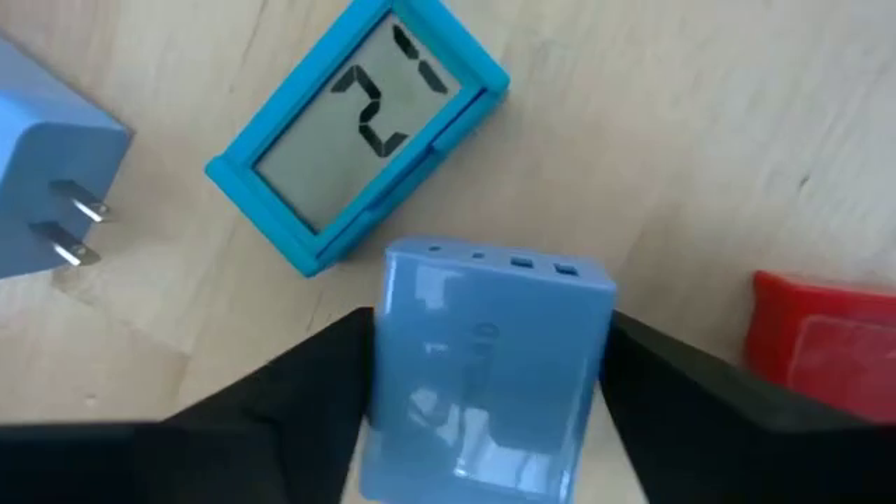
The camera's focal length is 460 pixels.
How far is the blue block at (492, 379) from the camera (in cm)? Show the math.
Actual size ≈ 4.1 cm
Edge pixels: (373, 366), (593, 390)
Size in pixels = √((593 - 373)² + (390 - 366)²) = 221 px
Distance from the camera = focal length × actual size / size in pixels = 460 × 4.1 / 221 = 8.5 cm
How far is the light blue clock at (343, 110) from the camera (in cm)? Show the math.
Actual size ≈ 3.5 cm
Edge pixels: (298, 65), (417, 184)
Size in pixels = √((417 - 298)² + (184 - 65)²) = 168 px
Distance from the camera = focal length × actual size / size in pixels = 460 × 3.5 / 168 = 9.6 cm
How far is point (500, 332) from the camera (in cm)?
8.2
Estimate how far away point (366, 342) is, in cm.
9.3
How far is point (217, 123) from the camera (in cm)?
11.5
